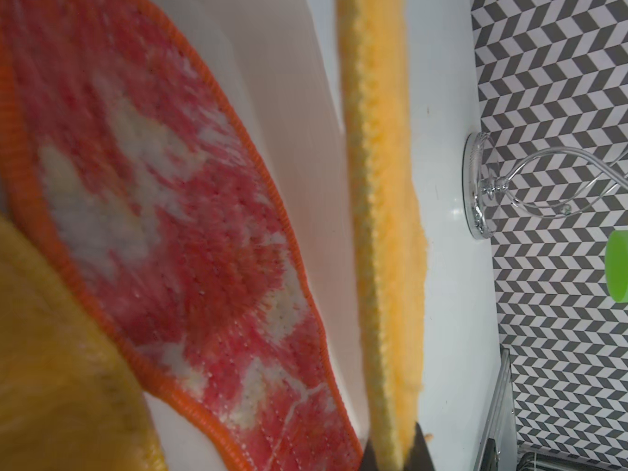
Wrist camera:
further back: the point at (502,328) or the point at (50,275): The point at (502,328).
further back: the point at (495,115) or the point at (76,298): The point at (495,115).
3D dist the point at (52,144) to the point at (502,328): 76.1 centimetres.
depth reading for the point at (94,275): 10.1 centimetres.
the point at (59,325) observed depth: 9.2 centimetres.
